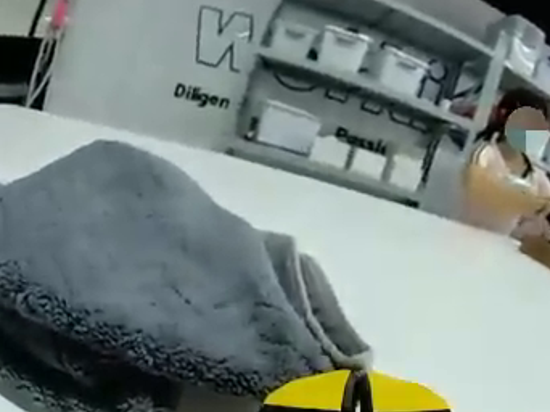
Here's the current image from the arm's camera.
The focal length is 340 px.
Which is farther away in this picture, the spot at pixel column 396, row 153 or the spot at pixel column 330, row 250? spot at pixel column 396, row 153
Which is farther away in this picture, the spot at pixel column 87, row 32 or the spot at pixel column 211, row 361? spot at pixel column 87, row 32
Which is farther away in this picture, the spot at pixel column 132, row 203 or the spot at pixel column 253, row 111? spot at pixel column 253, row 111
